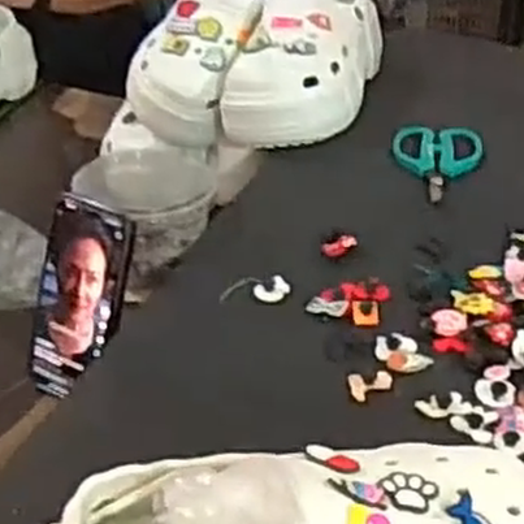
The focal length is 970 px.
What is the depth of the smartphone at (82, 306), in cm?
77.6
